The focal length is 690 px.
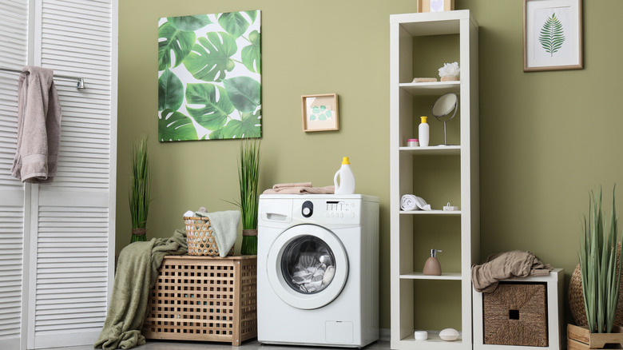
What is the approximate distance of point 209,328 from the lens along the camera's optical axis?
4.00 meters

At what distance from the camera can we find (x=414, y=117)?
4.22 metres

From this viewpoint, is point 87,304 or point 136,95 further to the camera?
point 136,95

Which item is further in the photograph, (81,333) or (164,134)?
(164,134)

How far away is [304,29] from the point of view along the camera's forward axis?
4500 millimetres

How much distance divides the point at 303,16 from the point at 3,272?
7.85 feet

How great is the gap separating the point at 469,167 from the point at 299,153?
1.19 m

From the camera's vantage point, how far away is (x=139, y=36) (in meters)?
4.85

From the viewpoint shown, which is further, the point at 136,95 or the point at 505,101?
the point at 136,95

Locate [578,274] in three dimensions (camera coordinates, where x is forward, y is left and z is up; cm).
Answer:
(368, -143, -53)

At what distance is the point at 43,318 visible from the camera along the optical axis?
386 centimetres

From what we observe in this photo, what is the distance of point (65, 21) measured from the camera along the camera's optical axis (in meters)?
4.02

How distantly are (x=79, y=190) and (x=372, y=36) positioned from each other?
6.64 feet

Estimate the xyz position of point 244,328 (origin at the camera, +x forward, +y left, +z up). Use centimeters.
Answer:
(402, 40, -90)

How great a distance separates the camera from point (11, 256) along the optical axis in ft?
12.4

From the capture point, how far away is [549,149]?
4.00 meters

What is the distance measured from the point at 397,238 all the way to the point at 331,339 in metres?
0.66

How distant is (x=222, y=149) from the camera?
182 inches

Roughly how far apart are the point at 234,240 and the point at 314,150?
2.70ft

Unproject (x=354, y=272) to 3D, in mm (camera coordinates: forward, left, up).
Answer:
(3734, -233, -529)

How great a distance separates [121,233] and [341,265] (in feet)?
5.98
